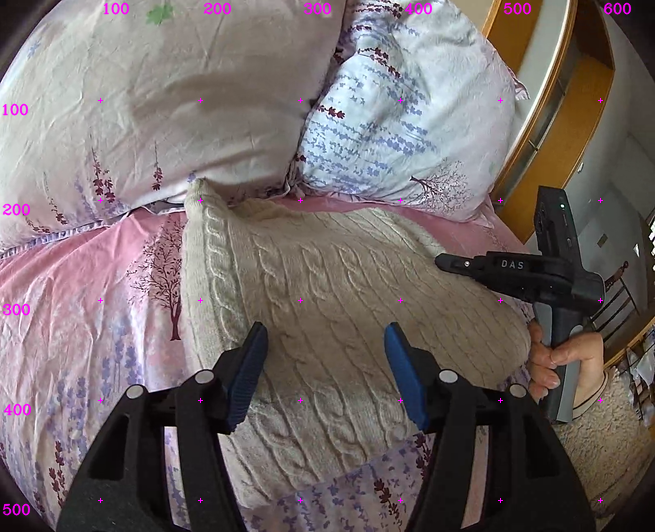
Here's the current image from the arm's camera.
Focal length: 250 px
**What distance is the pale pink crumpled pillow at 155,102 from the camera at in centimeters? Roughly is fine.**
It's about 13 centimetres away.

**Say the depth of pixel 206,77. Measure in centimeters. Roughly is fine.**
Approximately 14 centimetres.

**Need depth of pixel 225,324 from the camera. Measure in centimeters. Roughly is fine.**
About 12 centimetres.

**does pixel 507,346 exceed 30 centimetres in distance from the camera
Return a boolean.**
false

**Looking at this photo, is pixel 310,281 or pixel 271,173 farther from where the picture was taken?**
The farther one is pixel 271,173.

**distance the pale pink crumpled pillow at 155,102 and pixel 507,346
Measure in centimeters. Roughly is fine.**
My estimate is 34 centimetres.

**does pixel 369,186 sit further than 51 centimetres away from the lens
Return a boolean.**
false

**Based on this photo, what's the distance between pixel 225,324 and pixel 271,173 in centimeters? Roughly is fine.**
It's about 19 centimetres.

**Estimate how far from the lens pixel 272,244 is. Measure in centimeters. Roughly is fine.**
Maybe 16 centimetres.

